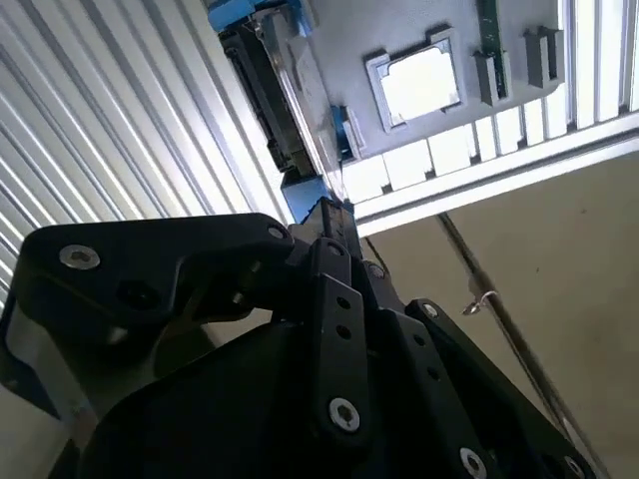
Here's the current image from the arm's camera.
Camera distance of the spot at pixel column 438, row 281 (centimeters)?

141.4 centimeters

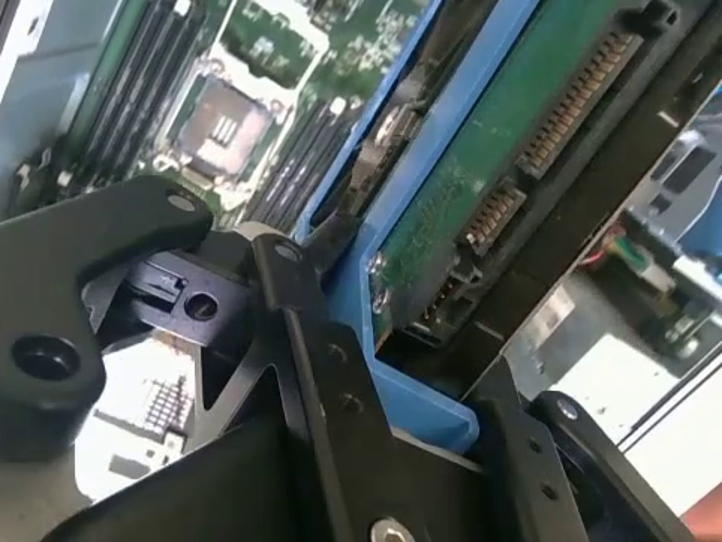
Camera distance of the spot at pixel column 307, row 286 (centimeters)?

10.8 centimeters

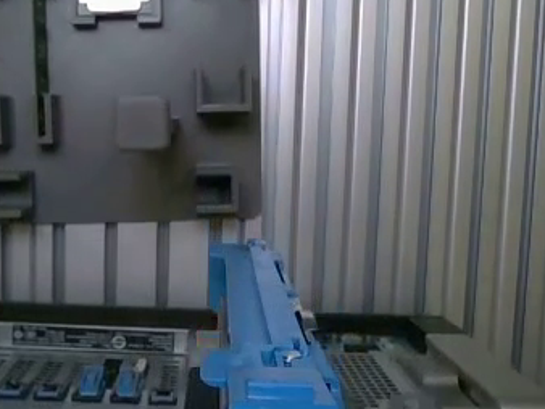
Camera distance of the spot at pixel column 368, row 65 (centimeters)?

48.8 centimeters

